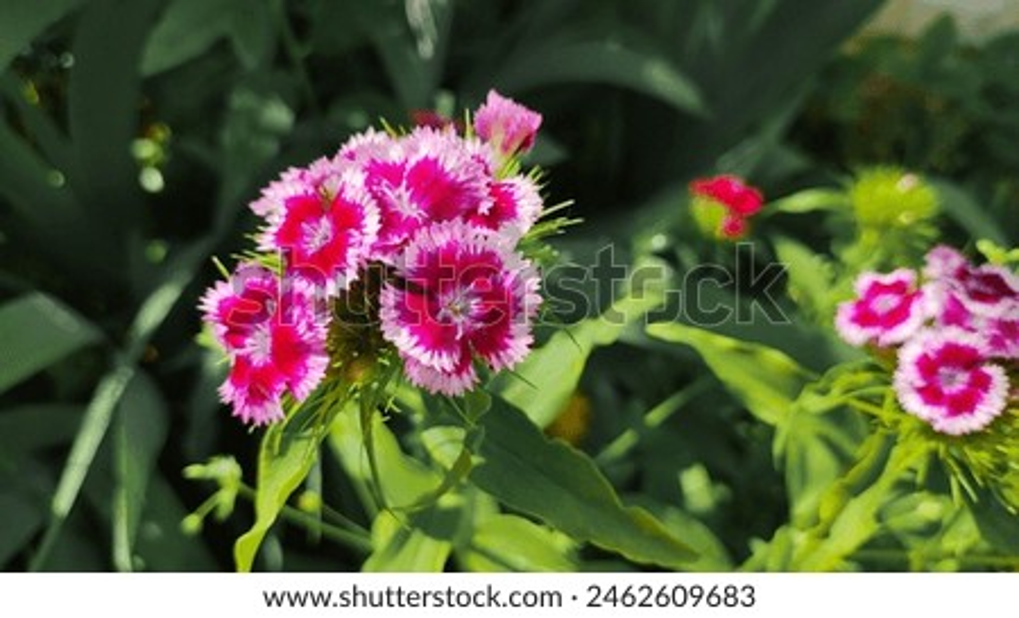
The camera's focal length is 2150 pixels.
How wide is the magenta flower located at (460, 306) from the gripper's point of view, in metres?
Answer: Edge to edge, the magenta flower located at (460, 306) spans 0.026 metres.
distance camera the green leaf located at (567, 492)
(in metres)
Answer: Measured from the camera, the green leaf located at (567, 492) is 0.362 metres away.
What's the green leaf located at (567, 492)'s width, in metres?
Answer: The span of the green leaf located at (567, 492) from edge to edge is 0.013 metres.
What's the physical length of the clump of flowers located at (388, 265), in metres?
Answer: A ruler laid along the clump of flowers located at (388, 265) would read about 0.060 metres.
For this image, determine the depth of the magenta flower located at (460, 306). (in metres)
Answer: As far as I can tell, the magenta flower located at (460, 306) is 0.335 metres from the camera.
